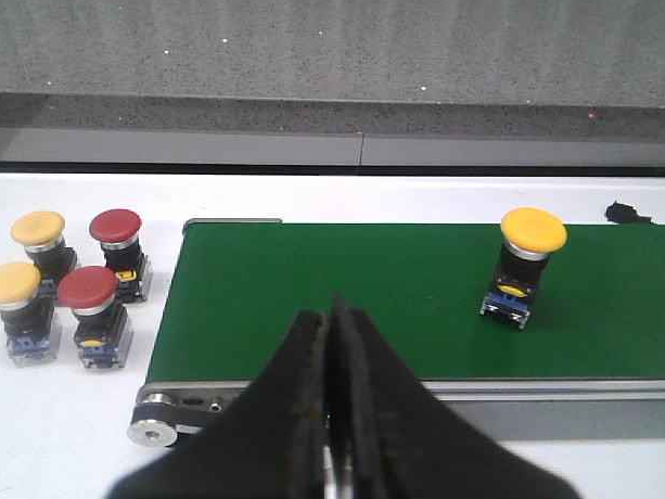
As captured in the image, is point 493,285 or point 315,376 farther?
point 493,285

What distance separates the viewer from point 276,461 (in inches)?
2.46

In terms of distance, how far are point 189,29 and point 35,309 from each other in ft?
1.397

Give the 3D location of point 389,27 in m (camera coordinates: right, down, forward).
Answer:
(0.077, -0.297, 0.701)

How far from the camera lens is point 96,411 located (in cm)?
37.9

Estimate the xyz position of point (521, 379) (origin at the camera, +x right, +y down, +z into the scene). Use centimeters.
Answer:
(11.6, 8.0, 33.6)

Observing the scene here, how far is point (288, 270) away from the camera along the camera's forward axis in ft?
1.294

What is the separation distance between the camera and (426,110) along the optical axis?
55.0 cm

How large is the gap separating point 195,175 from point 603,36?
56.2cm

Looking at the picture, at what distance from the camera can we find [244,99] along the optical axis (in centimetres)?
53.6

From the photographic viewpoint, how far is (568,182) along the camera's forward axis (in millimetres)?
611

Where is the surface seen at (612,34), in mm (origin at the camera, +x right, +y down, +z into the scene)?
(377, -290, 711)

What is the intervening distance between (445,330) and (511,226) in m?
0.082

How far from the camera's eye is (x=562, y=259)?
0.415 meters

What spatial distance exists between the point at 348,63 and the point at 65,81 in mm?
304

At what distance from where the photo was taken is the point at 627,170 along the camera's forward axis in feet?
2.063

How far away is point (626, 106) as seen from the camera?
1.820ft

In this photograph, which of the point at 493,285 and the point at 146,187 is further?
the point at 146,187

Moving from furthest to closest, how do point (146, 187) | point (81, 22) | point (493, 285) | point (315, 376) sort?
point (81, 22) → point (146, 187) → point (493, 285) → point (315, 376)

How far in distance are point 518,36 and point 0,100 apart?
612mm

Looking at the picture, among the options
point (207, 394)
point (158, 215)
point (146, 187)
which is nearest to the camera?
point (207, 394)

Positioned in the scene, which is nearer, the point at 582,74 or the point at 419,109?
the point at 419,109

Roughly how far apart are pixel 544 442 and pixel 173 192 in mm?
418
